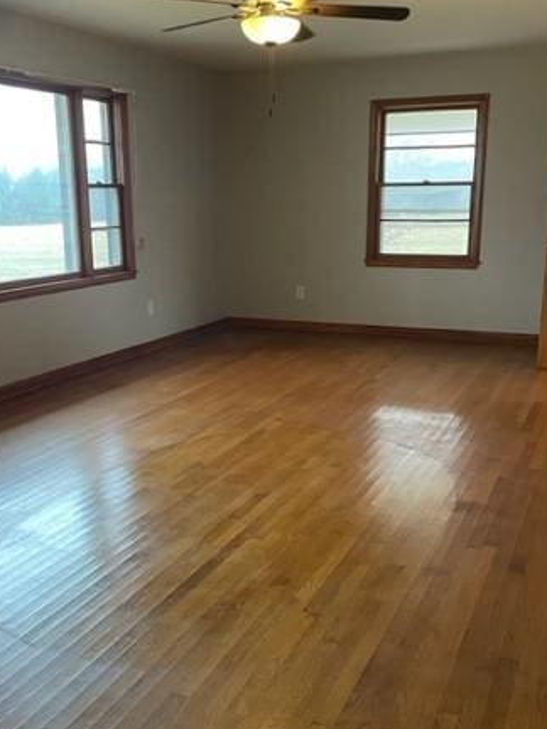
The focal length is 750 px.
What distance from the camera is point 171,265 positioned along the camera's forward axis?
7128mm

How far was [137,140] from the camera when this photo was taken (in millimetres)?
6451

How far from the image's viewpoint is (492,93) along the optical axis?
21.9ft

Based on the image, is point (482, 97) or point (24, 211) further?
point (482, 97)

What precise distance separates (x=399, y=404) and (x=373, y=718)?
10.6 ft

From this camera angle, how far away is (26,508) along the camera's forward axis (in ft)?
11.1

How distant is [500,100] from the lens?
667 cm

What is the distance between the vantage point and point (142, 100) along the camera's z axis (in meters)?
6.48

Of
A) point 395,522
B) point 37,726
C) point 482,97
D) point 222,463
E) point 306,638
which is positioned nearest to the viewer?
point 37,726

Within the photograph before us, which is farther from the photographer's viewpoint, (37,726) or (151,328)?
(151,328)

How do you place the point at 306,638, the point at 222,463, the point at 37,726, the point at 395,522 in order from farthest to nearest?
the point at 222,463 > the point at 395,522 > the point at 306,638 > the point at 37,726

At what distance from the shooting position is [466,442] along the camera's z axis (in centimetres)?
430

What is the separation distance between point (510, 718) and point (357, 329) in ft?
18.8

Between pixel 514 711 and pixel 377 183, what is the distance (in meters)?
5.83

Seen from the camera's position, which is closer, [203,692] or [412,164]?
[203,692]

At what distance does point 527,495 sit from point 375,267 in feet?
13.7

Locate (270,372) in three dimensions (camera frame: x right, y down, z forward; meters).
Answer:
(-0.02, 0.06, 6.04)

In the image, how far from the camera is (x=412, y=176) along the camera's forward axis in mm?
7122

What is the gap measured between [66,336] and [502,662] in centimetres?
431

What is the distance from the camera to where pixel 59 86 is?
5.60m

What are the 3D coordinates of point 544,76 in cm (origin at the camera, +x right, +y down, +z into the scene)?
(229, -243, 650)

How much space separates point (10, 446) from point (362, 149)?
4.55 m

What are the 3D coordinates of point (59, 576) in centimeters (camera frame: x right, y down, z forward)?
(-80, 79, 277)
